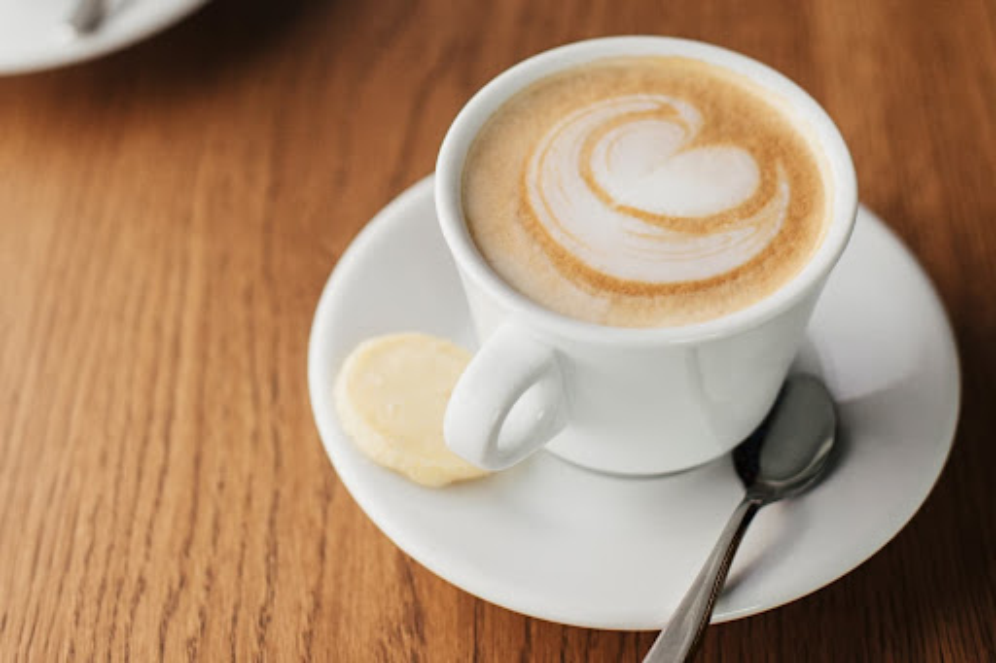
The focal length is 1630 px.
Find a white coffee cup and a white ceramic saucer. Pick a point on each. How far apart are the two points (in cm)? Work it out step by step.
White coffee cup: at (619, 364), depth ≈ 34.4 cm
White ceramic saucer: at (664, 518), depth ≈ 37.4 cm
Offset across the image ≈ 3.8 cm
Depth offset = 37.4 − 34.4 = 3.0 cm
Total distance = √(offset across the image² + depth offset²) = √(3.8² + 3.0²) = 4.8 cm
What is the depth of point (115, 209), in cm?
48.0
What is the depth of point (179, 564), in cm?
39.6
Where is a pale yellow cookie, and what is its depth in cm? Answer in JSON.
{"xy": [403, 405], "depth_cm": 38.9}
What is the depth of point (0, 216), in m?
0.48
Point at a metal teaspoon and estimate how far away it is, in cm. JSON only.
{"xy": [765, 485], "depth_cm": 37.6}
